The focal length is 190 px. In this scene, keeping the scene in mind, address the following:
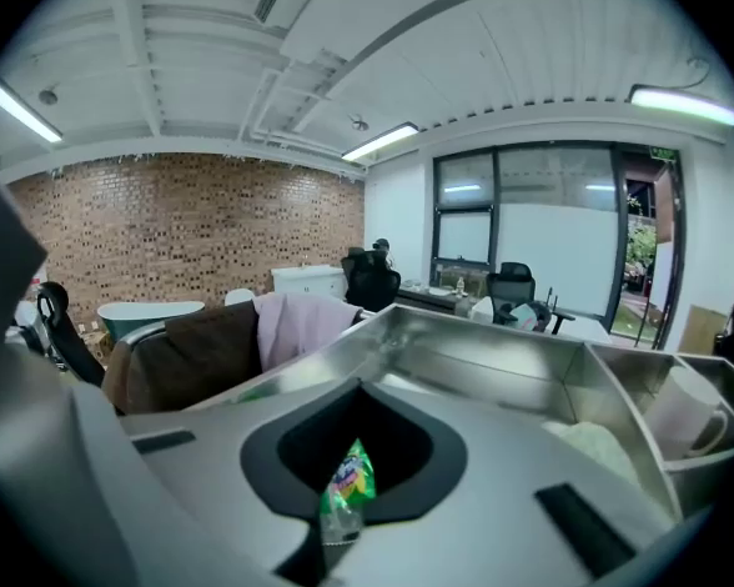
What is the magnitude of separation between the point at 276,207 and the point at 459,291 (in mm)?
2737

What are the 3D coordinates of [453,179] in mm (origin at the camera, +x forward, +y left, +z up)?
(2496, -1354, 1738)

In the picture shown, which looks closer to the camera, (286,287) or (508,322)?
(508,322)

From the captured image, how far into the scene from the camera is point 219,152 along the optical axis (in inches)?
68.51

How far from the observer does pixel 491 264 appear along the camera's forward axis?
233.2 cm

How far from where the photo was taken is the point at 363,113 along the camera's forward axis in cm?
183.6

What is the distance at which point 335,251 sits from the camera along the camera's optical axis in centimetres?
341.2

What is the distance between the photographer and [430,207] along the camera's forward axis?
2.68 m

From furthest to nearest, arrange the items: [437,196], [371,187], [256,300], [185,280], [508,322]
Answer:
[371,187]
[437,196]
[185,280]
[508,322]
[256,300]

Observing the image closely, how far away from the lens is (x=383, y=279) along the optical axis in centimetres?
142.5

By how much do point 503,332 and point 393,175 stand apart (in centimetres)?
331.6

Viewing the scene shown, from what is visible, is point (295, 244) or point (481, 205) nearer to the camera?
point (481, 205)

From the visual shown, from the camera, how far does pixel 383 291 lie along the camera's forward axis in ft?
4.69

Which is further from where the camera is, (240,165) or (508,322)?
(240,165)

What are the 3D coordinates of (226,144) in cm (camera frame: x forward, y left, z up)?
(174.9, 189.7, 202.0)

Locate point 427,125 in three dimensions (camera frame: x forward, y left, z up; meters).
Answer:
(2.057, -0.886, 2.352)

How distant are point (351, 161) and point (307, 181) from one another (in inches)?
35.98

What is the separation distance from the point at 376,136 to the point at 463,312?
220.3 cm

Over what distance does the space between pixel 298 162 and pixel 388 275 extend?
2.47 m

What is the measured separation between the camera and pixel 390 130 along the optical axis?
1693 mm

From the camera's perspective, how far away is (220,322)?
0.37 metres

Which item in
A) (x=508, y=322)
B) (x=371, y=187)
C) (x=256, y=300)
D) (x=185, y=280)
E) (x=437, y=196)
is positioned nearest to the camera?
(x=256, y=300)

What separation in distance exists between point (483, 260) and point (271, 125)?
3583 mm
